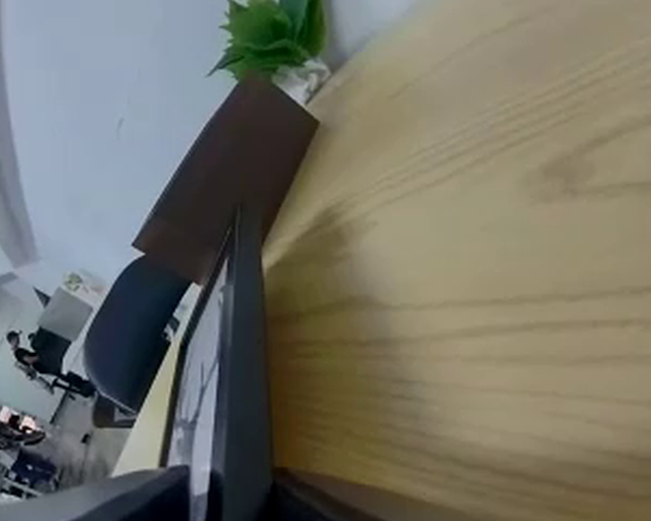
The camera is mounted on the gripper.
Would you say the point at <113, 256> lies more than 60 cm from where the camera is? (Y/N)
Y

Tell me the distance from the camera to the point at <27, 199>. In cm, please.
111.0 cm

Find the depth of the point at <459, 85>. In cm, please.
21.1 cm

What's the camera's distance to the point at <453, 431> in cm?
10.1 cm

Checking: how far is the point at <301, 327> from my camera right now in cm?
19.0 cm

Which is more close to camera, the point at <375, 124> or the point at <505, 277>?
The point at <505, 277>

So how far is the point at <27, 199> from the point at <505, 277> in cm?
175.6 cm

